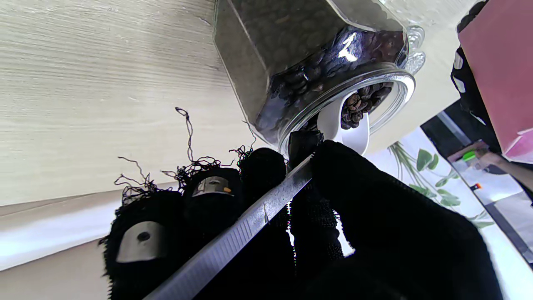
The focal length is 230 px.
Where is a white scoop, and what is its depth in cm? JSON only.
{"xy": [354, 136], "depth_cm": 15.0}
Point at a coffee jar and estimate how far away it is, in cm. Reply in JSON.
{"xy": [308, 50], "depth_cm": 12.2}
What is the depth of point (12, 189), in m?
0.29
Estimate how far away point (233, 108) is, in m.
0.32
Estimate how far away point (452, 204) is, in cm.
81.0
